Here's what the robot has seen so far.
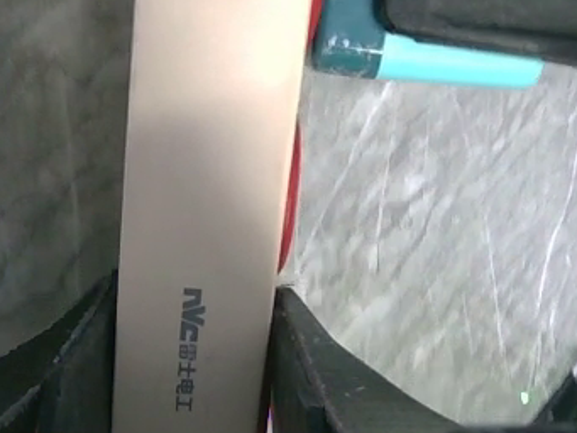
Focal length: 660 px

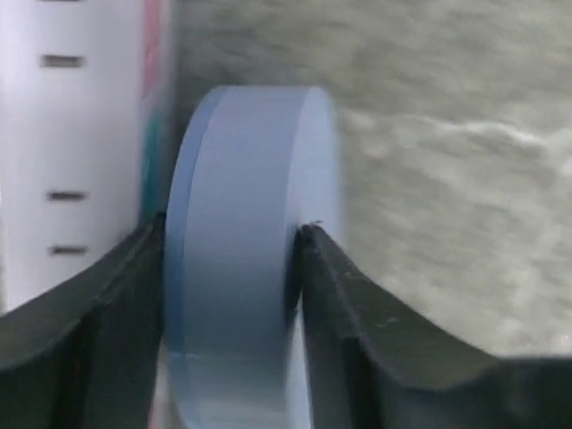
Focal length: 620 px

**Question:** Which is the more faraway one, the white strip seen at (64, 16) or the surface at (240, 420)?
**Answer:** the surface at (240, 420)

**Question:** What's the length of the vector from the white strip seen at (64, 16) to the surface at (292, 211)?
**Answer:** ~6.1 cm

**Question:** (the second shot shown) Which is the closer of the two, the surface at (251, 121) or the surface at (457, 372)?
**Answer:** the surface at (457, 372)

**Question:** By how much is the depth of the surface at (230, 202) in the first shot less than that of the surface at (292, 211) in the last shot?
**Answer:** 2.5 cm

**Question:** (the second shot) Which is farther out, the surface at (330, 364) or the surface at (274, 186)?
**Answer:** the surface at (274, 186)

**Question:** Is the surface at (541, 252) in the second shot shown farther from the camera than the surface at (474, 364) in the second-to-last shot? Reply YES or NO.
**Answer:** NO

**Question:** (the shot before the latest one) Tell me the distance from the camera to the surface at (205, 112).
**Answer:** ~10.5 cm

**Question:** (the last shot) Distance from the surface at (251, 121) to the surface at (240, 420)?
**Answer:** ~6.8 cm

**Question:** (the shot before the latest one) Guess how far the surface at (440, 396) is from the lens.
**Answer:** ~30.2 cm

